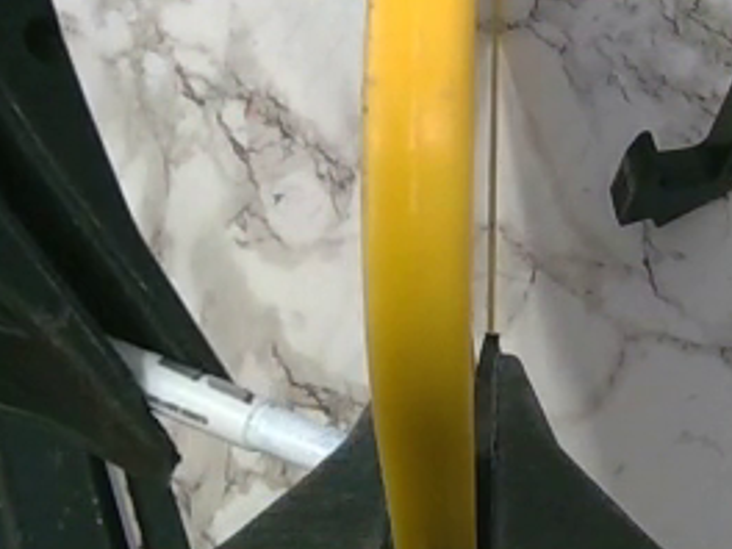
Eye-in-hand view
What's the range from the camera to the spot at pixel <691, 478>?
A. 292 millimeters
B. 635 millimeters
A
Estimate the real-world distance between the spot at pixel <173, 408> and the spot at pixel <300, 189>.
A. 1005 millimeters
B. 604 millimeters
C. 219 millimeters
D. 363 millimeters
C
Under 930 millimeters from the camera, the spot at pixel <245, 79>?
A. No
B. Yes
B
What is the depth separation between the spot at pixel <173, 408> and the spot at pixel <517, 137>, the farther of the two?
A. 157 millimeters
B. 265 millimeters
A
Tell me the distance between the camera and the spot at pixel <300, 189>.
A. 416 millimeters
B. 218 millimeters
A
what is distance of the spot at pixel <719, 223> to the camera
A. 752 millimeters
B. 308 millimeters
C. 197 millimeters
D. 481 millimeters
B
